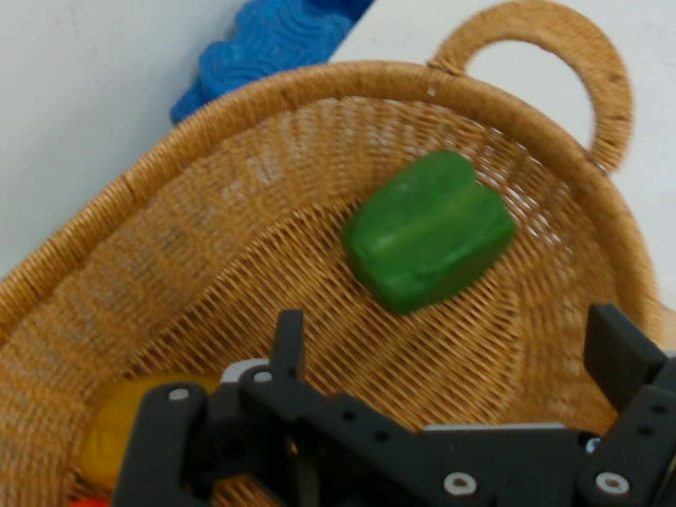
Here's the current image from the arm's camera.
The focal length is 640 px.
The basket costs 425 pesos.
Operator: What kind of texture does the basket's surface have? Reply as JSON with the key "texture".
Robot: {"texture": "woven"}
Operator: Tell me how far into the scene the spot near x=428, y=229 sits, measured from the camera. [cm] Round it. Digits only.
Robot: 30
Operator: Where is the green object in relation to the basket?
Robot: Inside the basket
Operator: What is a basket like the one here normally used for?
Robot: Holding or carrying things
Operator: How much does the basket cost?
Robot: The basket costs 425 pesos.
